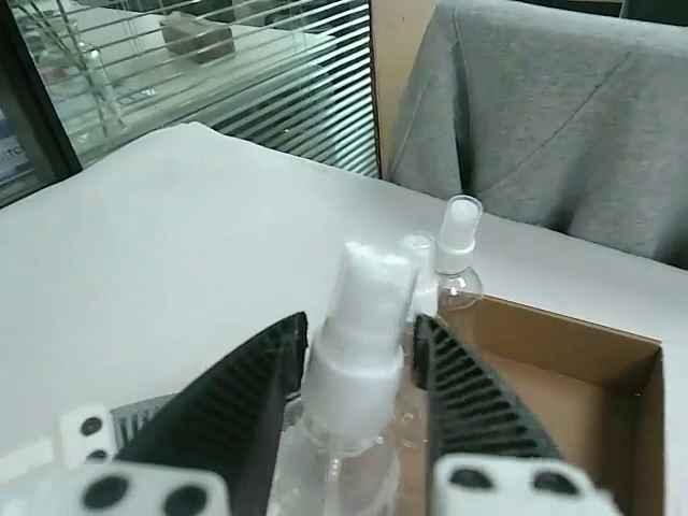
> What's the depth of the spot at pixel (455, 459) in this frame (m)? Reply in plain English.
From the lens, the spot at pixel (455, 459) is about 0.081 m away.
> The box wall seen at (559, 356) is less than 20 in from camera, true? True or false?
true
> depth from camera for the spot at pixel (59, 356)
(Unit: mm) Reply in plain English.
From the viewpoint of this photo, the spot at pixel (59, 356) is 412 mm away.
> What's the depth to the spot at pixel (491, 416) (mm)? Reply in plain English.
From the viewpoint of this photo, the spot at pixel (491, 416) is 92 mm away.
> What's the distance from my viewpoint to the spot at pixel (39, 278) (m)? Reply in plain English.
Relative to the camera, the spot at pixel (39, 278) sits at a depth of 0.497 m.
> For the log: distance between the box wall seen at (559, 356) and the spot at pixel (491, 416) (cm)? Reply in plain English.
The segment joining the box wall seen at (559, 356) and the spot at pixel (491, 416) has a length of 32.0 cm.
